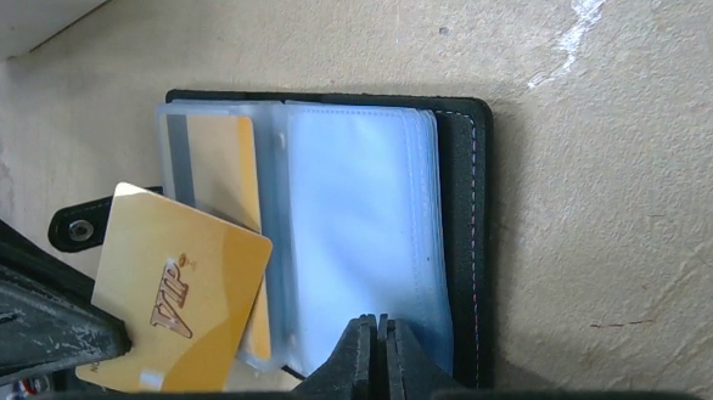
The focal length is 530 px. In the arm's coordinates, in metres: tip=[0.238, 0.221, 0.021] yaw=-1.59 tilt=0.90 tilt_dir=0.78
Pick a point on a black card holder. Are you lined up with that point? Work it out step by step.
Black card holder: at (462, 113)
Spot straight below the gripper: (388, 305)
Gap right in the image: about 0.022 m
Gap up in the image: about 0.054 m
Image right, in the arm's axes = (cos(yaw), sin(yaw)) = (cos(-1.59), sin(-1.59)) = (-0.019, -1.000)
Image up, in the arm's axes = (-sin(yaw), cos(yaw)) = (1.000, -0.019)
Move = gap right * image right + gap up * image up = 0.022 * (-0.019, -1.000) + 0.054 * (1.000, -0.019) = (0.054, -0.023) m
Goal = tip + move = (0.238, 0.221) + (0.054, -0.023) = (0.292, 0.198) m
Distance to move = sqrt(0.054^2 + (-0.023)^2) = 0.059 m
Lined up (within 0.02 m)? 0.059 >= 0.02, so no
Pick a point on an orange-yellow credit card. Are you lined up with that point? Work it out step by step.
Orange-yellow credit card: at (183, 262)
Spot straight below the gripper: (388, 305)
Gap right in the image: about -0.074 m
Gap up in the image: about 0.003 m
Image right, in the arm's axes = (cos(yaw), sin(yaw)) = (cos(-1.59), sin(-1.59)) = (-0.019, -1.000)
Image up, in the arm's axes = (-sin(yaw), cos(yaw)) = (1.000, -0.019)
Move = gap right * image right + gap up * image up = -0.074 * (-0.019, -1.000) + 0.003 * (1.000, -0.019) = (0.004, 0.074) m
Goal = tip + move = (0.238, 0.221) + (0.004, 0.074) = (0.242, 0.295) m
Distance to move = sqrt(0.004^2 + 0.074^2) = 0.074 m
Lined up (within 0.02 m)? 0.074 >= 0.02, so no
